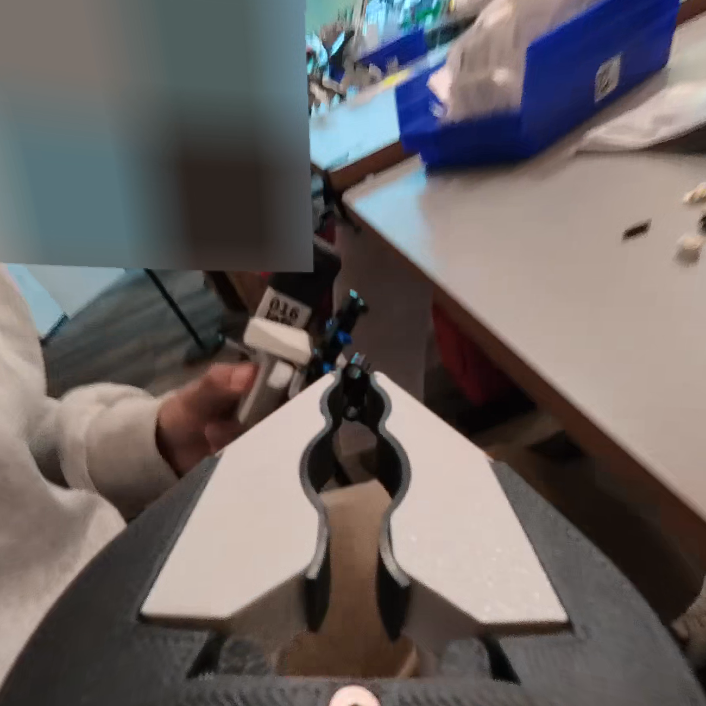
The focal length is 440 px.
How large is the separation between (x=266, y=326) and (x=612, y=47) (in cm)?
54.2

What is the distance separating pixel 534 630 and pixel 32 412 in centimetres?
33.0

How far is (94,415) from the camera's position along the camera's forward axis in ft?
1.110

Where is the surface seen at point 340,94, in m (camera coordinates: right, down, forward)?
(-0.044, -0.880, 1.683)

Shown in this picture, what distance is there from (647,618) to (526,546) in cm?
1.9

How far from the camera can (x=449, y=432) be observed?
0.332ft

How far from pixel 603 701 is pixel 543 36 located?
0.561 metres

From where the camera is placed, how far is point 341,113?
4.477ft

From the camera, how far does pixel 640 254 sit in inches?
11.63

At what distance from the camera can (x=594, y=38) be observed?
51.0cm

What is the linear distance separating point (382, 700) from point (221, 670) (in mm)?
22

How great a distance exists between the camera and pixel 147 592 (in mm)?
63

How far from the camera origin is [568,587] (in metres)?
0.063

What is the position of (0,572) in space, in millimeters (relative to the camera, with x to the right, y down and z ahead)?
(-163, 102, 190)

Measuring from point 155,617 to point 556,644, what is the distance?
0.057m

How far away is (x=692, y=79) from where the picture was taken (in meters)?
0.526

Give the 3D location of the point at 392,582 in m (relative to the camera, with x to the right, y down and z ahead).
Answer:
(0.006, 0.038, 0.067)

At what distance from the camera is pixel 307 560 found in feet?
0.222
